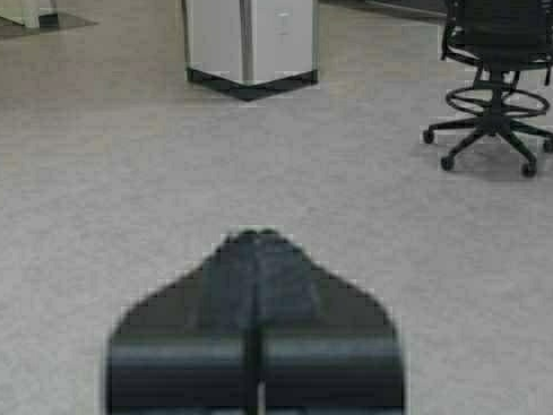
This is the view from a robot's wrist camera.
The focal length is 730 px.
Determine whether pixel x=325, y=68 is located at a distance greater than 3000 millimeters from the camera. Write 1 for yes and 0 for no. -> 1
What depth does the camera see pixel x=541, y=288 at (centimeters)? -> Close to 239.5 centimeters.
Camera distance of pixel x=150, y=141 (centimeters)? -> Maybe 373.8 centimeters.
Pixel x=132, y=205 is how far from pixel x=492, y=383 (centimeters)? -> ~167.5 centimeters
